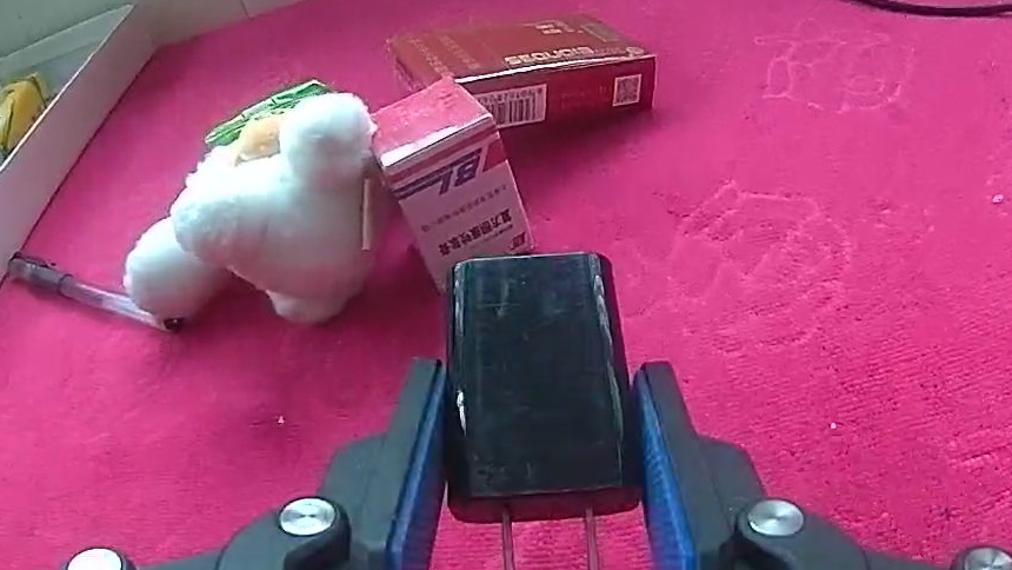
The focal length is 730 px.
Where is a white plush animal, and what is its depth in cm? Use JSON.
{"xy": [272, 218], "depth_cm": 18.5}
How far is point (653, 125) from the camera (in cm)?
25.6
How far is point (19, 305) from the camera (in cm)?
27.2
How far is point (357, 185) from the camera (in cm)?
19.4
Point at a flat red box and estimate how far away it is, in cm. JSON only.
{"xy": [525, 72], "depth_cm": 23.7}
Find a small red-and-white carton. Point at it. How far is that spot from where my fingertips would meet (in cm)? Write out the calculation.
Where the fingertips would meet: at (546, 392), depth: about 12.9 cm
Small red-and-white carton: at (457, 177), depth: about 19.7 cm
Forward = object depth - fingertip depth = 19.7 - 12.9 = 6.8 cm
Right of the fingertips: about -2.4 cm
Down from the fingertips: about -4.1 cm
Total distance = sqrt(forward^2 + right^2 + down^2) = sqrt(6.8^2 + (-2.4)^2 + (-4.1)^2) = 8.3 cm
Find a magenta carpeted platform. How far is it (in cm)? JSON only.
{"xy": [963, 278], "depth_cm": 16.9}
